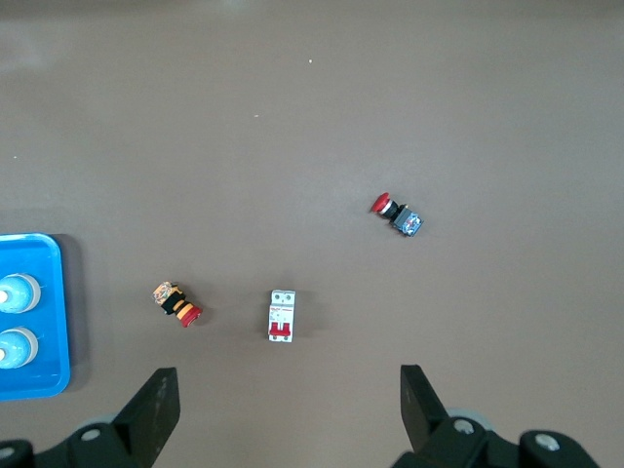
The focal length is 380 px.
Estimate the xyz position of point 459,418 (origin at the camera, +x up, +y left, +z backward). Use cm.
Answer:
(-5.3, -4.2, -10.9)

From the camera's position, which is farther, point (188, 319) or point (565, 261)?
point (565, 261)

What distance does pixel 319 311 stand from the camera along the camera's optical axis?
632 mm

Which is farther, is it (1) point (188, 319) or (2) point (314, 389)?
(2) point (314, 389)

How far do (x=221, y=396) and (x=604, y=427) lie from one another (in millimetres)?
657

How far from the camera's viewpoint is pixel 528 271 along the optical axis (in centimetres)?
63.5

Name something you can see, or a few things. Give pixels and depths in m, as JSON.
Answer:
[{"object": "white circuit breaker", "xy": [281, 317], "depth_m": 0.567}]

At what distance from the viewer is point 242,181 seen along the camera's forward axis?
0.62 m

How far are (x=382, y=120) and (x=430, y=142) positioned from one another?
0.289 feet

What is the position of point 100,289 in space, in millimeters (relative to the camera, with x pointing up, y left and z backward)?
(-89, 356, -626)

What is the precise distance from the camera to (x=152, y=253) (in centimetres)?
62.5

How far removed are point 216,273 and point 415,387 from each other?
1.760 feet

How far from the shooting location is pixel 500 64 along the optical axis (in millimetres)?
626

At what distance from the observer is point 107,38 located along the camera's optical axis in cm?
61.7

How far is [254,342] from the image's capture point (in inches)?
24.88

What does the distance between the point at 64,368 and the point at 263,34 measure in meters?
0.63

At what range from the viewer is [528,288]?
2.087 feet
